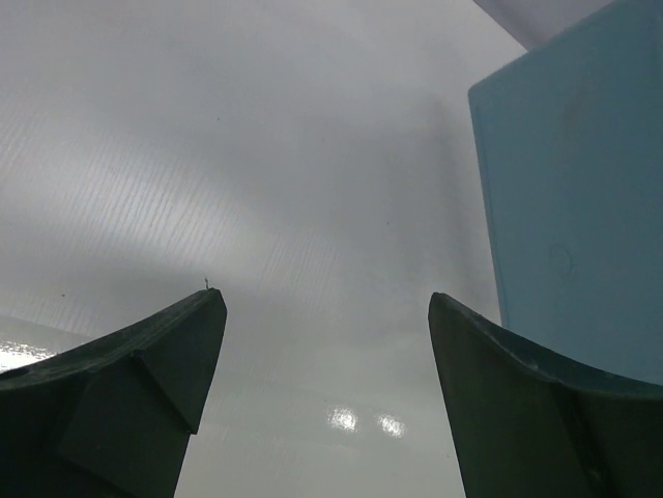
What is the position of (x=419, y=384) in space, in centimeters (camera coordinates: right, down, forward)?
(9.5, 14.5, 45.9)

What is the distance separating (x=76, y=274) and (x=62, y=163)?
0.282 ft

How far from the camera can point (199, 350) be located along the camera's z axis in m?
0.12

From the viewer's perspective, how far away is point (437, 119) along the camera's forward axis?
45.9 cm

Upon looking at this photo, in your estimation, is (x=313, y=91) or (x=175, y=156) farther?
(x=313, y=91)

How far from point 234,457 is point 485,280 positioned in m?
0.34

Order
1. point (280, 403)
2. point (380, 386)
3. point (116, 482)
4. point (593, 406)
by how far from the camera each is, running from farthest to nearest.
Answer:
point (380, 386) → point (280, 403) → point (116, 482) → point (593, 406)

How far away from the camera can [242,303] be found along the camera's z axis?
36.8cm

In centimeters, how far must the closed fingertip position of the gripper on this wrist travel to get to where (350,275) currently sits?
26.6

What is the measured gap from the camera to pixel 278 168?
37.9cm

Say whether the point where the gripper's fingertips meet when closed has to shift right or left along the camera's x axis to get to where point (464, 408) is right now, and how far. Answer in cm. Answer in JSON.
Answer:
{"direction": "right", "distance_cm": 4.0}

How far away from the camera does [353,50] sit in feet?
1.34

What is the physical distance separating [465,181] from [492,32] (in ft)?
0.64

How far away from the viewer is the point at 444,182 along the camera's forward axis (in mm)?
465

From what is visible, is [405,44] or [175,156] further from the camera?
[405,44]

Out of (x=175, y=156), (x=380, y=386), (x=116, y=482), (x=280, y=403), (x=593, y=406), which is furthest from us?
(x=380, y=386)

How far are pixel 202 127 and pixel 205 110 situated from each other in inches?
0.59

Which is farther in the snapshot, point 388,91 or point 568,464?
point 388,91

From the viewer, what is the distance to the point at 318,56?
1.292 feet

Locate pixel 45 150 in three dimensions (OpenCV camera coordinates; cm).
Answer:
(-22.0, -8.0, 30.3)

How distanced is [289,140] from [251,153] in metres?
0.04

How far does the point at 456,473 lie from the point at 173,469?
18.89 inches

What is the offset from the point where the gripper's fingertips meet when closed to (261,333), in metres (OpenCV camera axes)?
(-0.064, 0.055, 0.227)

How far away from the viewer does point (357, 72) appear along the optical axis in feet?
1.35

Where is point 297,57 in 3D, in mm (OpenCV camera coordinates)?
(-36, -191, 385)

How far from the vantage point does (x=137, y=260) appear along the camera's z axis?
33.1cm

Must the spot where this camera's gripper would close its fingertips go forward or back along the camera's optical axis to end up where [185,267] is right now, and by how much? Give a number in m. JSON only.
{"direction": "forward", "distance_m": 0.197}
